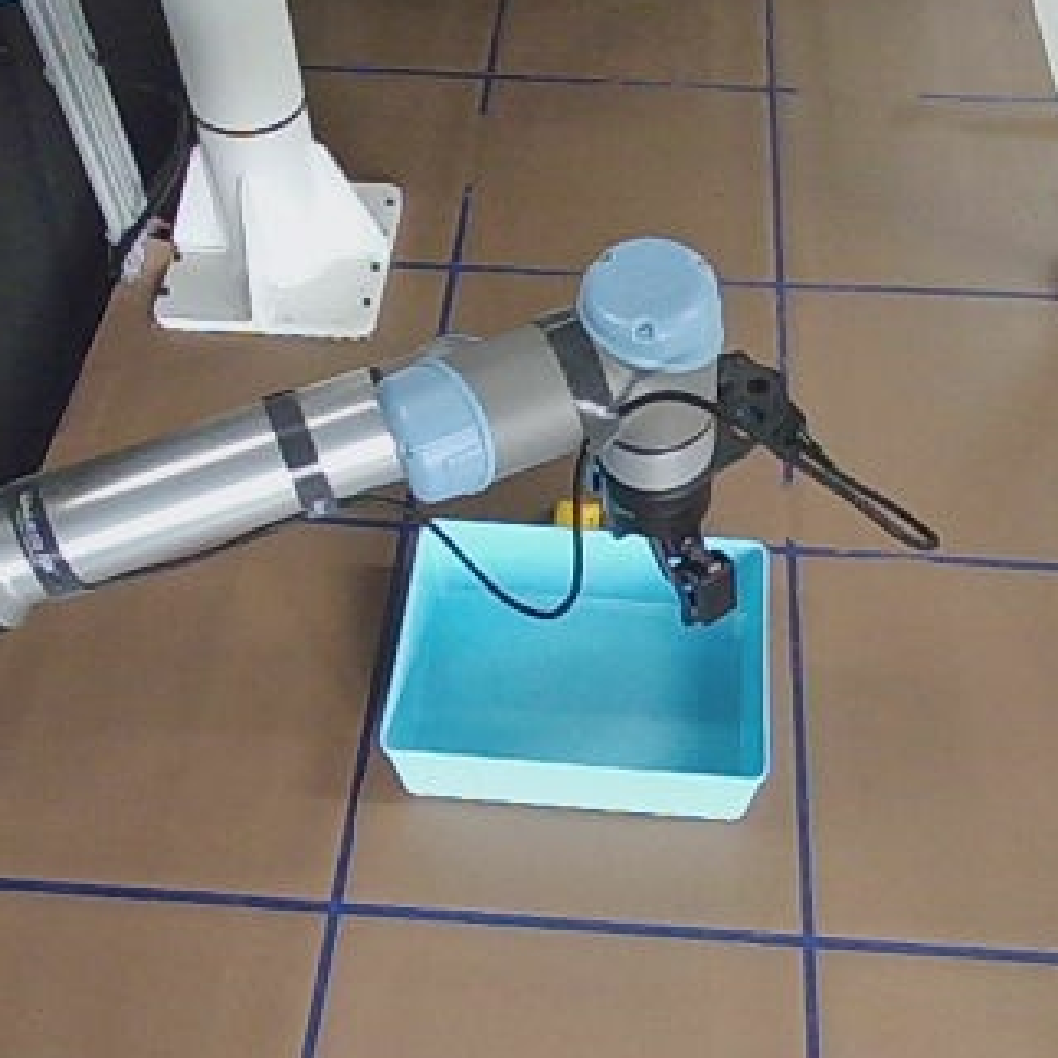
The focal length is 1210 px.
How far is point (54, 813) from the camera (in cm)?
107.4
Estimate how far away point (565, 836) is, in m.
1.06
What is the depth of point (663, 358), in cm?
63.8
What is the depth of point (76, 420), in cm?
133.8
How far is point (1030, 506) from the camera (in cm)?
127.3
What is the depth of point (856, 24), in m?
1.79
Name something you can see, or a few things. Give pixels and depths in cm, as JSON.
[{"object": "turquoise plastic bin", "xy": [614, 702], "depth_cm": 112.9}]
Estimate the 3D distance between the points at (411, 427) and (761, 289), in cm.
92.3
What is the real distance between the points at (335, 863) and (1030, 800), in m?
0.62
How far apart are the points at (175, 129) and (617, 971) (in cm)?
101.3
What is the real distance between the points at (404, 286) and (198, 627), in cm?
51.1
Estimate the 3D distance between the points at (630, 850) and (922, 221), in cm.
92.7
